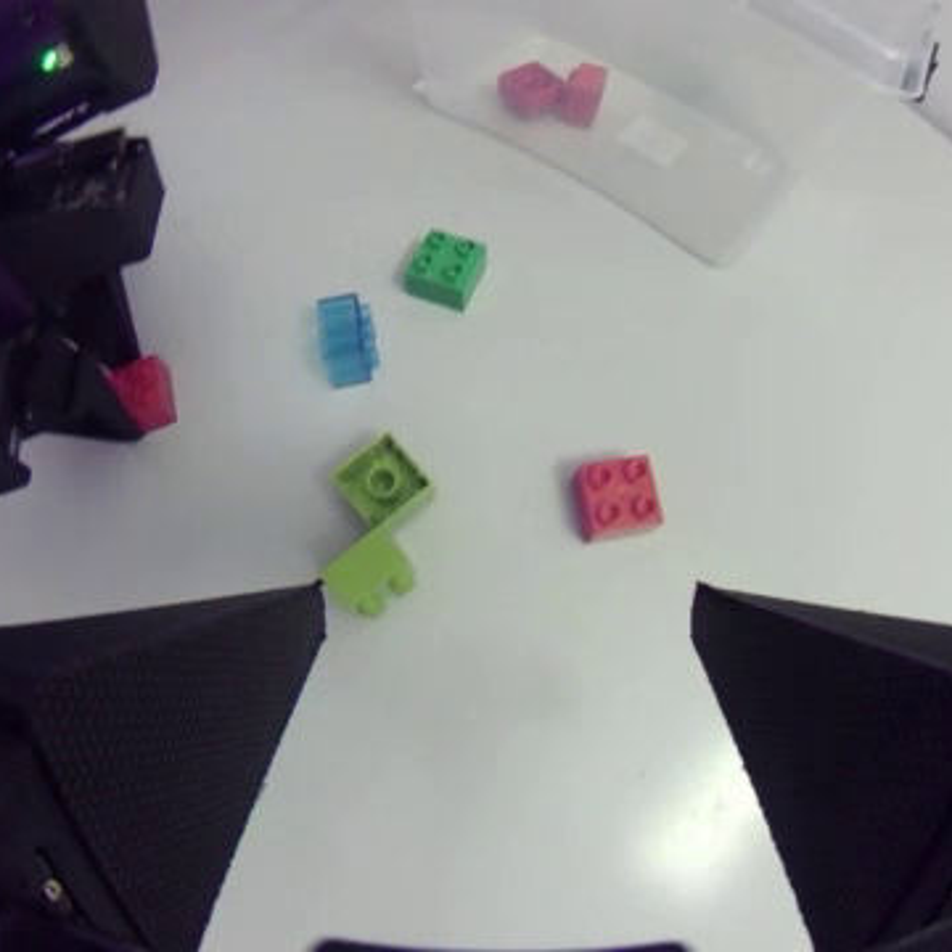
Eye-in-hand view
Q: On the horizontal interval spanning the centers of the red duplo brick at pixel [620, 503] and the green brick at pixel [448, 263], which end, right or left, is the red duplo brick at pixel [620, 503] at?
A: right
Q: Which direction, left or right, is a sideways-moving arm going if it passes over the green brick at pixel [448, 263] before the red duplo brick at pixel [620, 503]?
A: right
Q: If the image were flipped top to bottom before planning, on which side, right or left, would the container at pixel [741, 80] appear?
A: right
